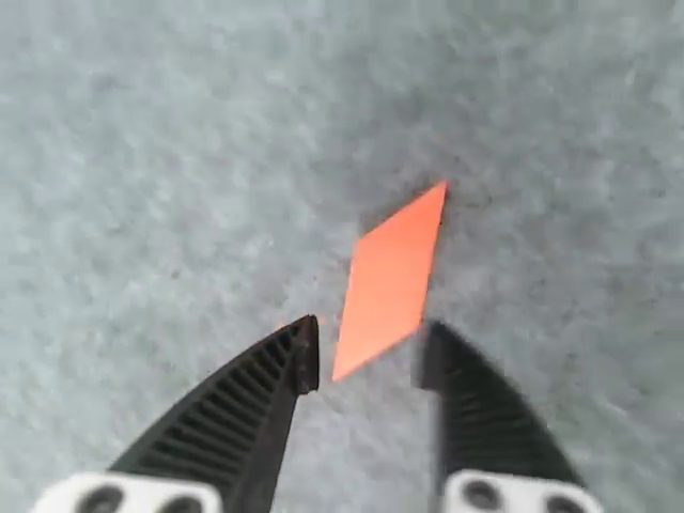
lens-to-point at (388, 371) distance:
16.5 cm.
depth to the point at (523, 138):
14.5 cm.
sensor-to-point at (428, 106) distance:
15.1 cm.
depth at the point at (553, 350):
15.0 cm.
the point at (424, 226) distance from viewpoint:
15.5 cm.
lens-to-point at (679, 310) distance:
13.9 cm.
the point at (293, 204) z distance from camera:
16.6 cm.
